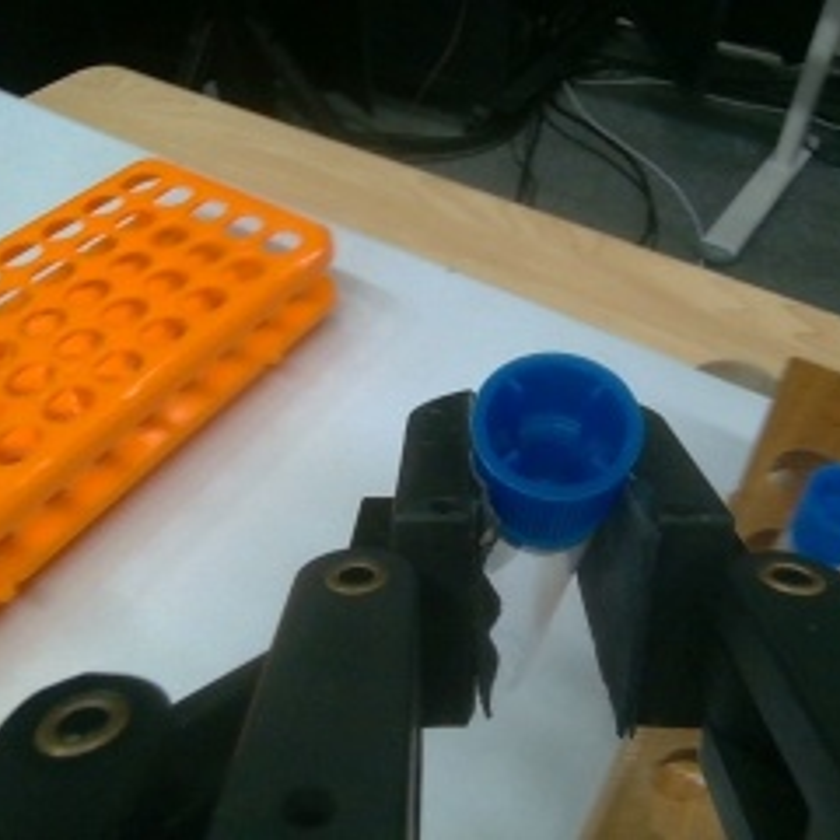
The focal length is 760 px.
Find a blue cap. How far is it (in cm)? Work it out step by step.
Pixel: (554, 418)
Edge pixels: (558, 355), (558, 547)
Span in pixels = 547 − 355 = 192 px
Physical span ≈ 2.2 cm
Depth = focal length × physical span / span in pixels = 760 × 2.2 / 192 = 8.7 cm
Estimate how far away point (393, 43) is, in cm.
145.9
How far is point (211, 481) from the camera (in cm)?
30.5
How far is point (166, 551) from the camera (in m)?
0.285
